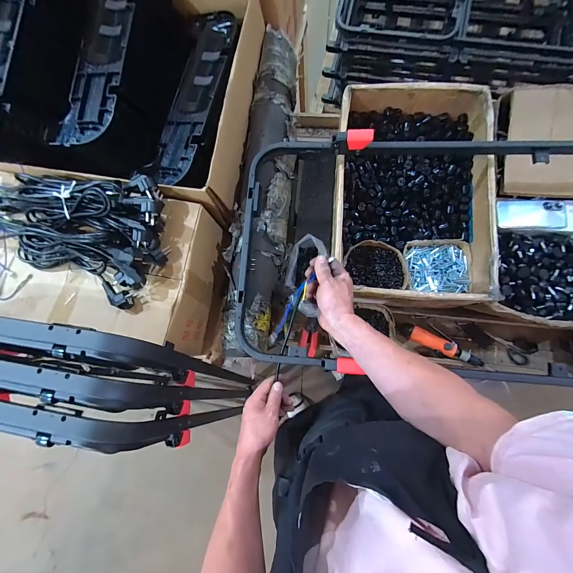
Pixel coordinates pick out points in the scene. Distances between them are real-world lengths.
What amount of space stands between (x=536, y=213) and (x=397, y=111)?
470 millimetres

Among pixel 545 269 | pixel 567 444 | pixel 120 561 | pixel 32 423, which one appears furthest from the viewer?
pixel 120 561

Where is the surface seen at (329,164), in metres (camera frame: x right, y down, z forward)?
(0.130, -0.373, 0.867)

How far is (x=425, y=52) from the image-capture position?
1.291 m

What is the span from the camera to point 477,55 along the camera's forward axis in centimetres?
157.4

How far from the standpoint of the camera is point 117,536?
1.443 metres

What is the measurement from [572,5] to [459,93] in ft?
4.672

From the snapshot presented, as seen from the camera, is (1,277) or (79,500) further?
(79,500)

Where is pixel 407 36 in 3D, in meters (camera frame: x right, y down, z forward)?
(0.501, -1.033, 1.176)

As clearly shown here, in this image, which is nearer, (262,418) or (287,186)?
(262,418)

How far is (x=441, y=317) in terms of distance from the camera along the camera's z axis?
0.793m

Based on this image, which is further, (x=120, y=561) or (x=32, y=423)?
(x=120, y=561)

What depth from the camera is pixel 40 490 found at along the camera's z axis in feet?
4.808

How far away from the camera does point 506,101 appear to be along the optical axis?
72.8 cm

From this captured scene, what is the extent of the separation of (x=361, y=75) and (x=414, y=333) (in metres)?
1.374

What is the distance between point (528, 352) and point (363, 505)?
755mm

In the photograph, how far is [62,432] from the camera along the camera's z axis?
436 mm

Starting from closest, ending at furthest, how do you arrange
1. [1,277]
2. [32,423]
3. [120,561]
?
1. [32,423]
2. [1,277]
3. [120,561]

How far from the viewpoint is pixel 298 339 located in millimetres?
814

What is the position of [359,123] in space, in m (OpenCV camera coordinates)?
(0.193, -0.430, 0.750)

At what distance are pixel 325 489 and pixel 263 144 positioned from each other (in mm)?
689

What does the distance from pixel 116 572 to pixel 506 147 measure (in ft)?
7.622

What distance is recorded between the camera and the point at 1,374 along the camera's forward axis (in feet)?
1.507
